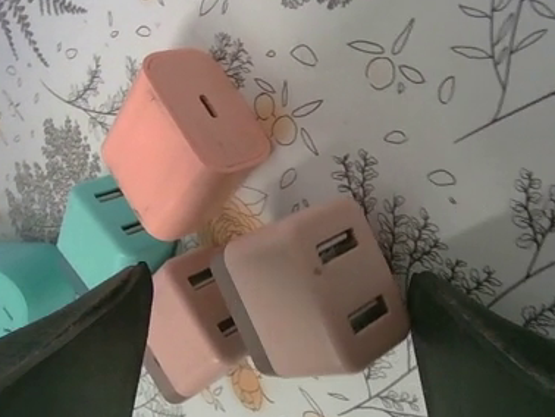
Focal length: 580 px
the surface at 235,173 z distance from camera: 6.3 inches
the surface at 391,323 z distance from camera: 5.7 inches
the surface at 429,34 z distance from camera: 5.1 inches
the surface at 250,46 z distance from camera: 6.6 inches
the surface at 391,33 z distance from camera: 5.3 inches
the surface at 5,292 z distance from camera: 10.9 inches
